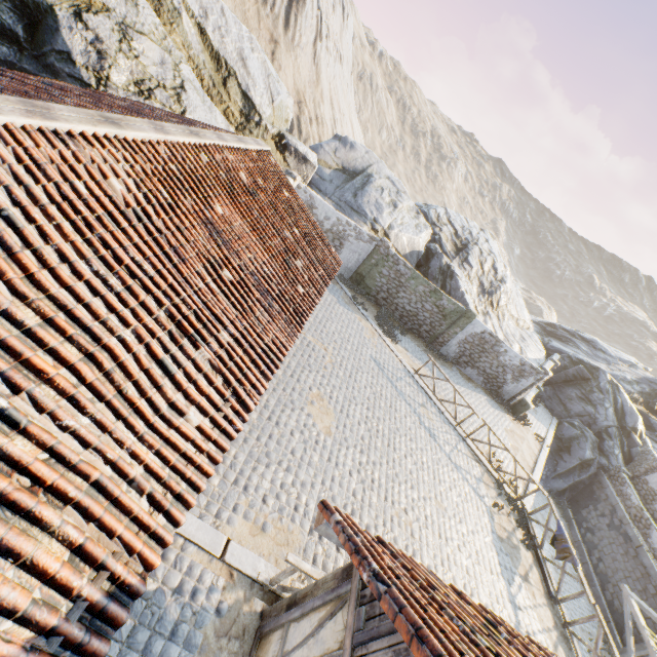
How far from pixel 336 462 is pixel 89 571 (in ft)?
23.3

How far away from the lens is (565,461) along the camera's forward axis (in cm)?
2359

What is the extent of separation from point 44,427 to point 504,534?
13.6 m

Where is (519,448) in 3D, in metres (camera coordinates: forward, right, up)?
(17.34, 10.11, -6.31)

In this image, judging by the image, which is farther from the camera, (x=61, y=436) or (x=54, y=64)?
(x=54, y=64)

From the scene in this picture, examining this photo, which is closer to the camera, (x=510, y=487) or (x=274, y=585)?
(x=274, y=585)

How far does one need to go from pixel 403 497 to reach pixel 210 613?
604cm

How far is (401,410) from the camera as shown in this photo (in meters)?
13.0

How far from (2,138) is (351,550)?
5381 mm

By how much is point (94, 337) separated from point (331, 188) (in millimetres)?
18089

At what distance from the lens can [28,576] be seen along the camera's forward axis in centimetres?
222

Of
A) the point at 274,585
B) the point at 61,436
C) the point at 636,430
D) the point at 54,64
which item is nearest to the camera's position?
the point at 61,436

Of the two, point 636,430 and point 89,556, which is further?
point 636,430

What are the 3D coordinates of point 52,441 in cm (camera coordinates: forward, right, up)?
(258, -217, -89)

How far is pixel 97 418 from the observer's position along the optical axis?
115 inches

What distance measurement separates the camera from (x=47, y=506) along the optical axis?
2436 millimetres

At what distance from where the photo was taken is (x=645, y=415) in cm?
2834

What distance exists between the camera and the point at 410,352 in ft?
57.6

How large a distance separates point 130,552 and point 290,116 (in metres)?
22.4

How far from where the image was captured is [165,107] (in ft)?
35.8

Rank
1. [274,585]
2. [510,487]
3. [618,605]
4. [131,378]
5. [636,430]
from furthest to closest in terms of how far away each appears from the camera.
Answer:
[636,430]
[618,605]
[510,487]
[274,585]
[131,378]

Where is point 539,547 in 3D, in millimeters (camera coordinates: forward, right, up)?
(11688, 7506, -7798)

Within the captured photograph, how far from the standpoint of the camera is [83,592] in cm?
237
